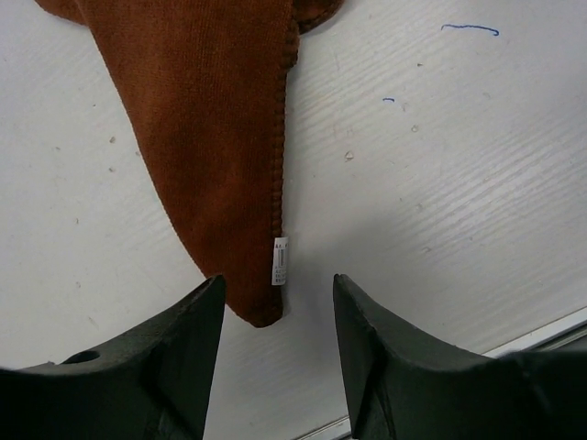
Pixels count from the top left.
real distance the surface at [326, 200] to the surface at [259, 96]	5.6 centimetres
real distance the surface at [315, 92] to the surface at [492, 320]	13.5 centimetres
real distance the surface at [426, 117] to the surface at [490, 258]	7.1 centimetres
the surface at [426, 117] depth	16.0 centimetres
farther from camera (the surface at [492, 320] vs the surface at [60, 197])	the surface at [60, 197]
